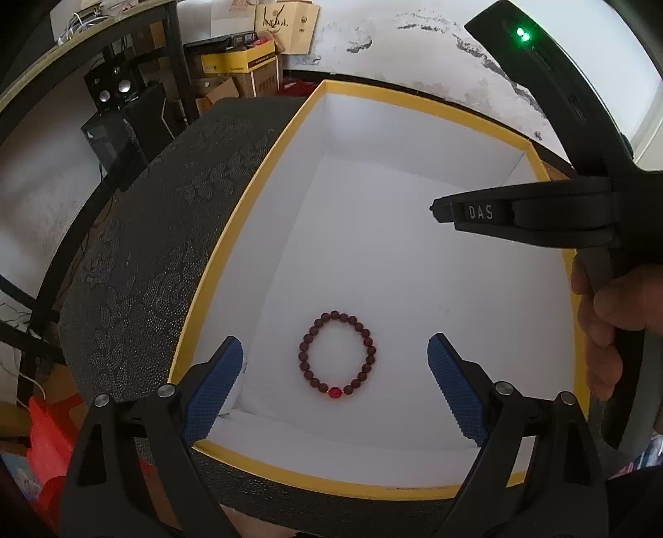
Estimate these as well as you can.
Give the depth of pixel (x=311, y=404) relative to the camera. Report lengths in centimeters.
It's about 17.8 cm away.
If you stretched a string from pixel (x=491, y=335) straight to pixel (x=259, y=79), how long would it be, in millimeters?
approx 1344 mm
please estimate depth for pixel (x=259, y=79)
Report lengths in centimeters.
Estimated at 95.5 cm.
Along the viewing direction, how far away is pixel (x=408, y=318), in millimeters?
Depth: 216 mm.
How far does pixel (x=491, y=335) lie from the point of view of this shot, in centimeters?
Close to 21.0 cm.
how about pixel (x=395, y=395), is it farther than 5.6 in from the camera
yep
